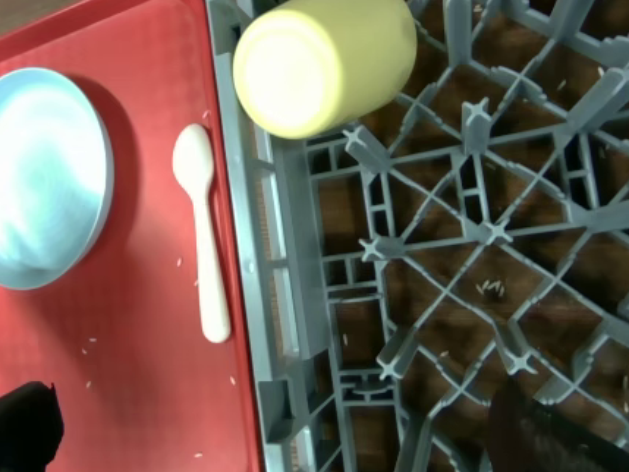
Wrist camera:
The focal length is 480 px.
the small yellow cup at (324, 52) distance from the spot at pixel (459, 170): 12 cm
the small yellow cup at (324, 52) or the spot at pixel (459, 170) in front: the small yellow cup at (324, 52)
farther of the spot at pixel (606, 28) and the spot at pixel (288, 37): the spot at pixel (606, 28)
the spot at pixel (333, 75) compared to the spot at pixel (478, 290), nearer: the spot at pixel (333, 75)
the spot at pixel (186, 352) to the spot at pixel (478, 290) dist: 20 cm
Distance (the spot at pixel (359, 211), the spot at pixel (288, 37)): 13 cm
